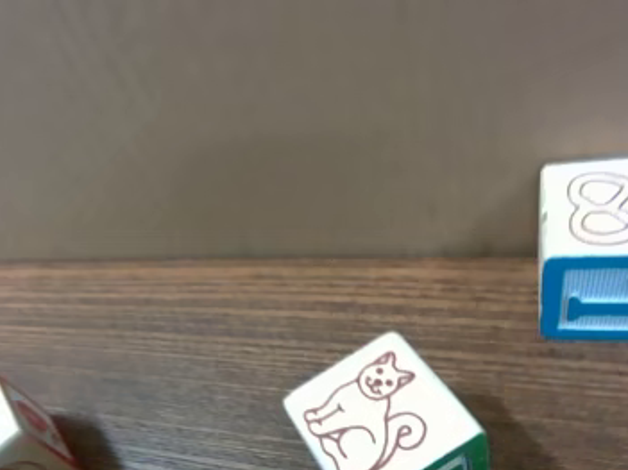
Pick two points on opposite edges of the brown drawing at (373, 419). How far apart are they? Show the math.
Physical size ~ 1.7 cm
Edge pixels: (349, 383), (394, 450)
Apparent size = sqrt((394 - 349)**2 + (450 - 383)**2) = 81 px
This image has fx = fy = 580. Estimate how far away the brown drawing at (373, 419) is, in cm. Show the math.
Distance from the camera = focal length * physical size / apparent size = 580 * 1.7 / 81 = 12.2 cm
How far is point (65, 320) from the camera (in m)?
0.215
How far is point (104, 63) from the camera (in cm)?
15.6
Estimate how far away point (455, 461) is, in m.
0.111
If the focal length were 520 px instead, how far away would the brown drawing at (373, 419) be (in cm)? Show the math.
Distance from the camera = focal length * physical size / apparent size = 520 * 1.7 / 81 = 10.9 cm
